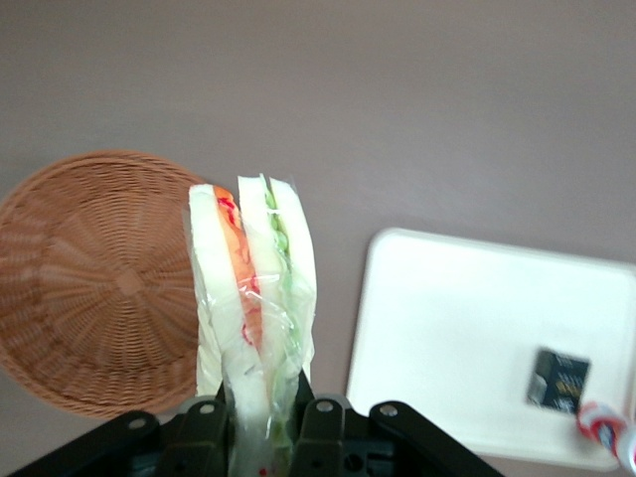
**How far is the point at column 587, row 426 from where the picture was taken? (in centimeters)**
49.0

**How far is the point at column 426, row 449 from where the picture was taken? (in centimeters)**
9.3

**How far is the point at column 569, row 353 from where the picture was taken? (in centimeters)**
50.4

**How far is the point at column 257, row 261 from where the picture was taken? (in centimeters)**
14.2

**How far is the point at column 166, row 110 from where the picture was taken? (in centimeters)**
47.2

